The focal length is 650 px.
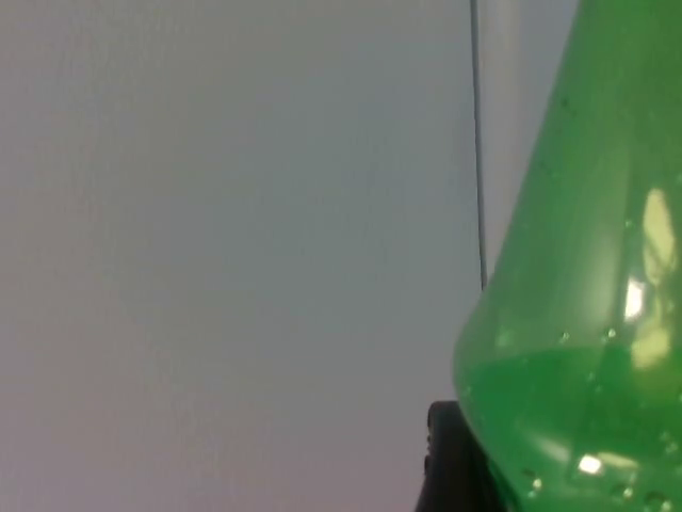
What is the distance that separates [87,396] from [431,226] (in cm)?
14.2

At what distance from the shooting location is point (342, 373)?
10.27 inches

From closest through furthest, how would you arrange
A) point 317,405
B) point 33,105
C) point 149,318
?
point 33,105 → point 149,318 → point 317,405

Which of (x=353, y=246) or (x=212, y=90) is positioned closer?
(x=212, y=90)

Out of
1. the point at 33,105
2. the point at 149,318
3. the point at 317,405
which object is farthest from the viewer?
the point at 317,405

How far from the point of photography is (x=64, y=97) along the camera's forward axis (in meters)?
0.215

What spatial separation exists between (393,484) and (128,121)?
0.590ft

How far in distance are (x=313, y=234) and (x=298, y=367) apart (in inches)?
2.07

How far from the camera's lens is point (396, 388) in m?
0.271

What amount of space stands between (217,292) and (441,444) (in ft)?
0.501

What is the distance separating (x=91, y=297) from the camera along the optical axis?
0.226m

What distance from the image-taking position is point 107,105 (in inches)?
8.59

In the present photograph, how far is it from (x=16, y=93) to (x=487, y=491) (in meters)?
0.195

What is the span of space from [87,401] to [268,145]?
111 mm

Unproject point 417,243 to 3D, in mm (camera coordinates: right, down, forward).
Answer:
(29, -10, 261)

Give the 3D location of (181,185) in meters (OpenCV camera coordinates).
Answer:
(-0.057, -0.029, 0.227)

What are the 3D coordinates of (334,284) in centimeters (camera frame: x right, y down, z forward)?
(-0.4, 0.6, 25.2)

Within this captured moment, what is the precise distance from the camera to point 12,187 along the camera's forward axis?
210 millimetres

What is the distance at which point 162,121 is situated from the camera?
224 mm

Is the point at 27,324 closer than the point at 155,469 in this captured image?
Yes

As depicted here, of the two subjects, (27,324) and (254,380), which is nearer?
(27,324)

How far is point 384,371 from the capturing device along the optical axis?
0.878ft

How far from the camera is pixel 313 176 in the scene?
242 mm
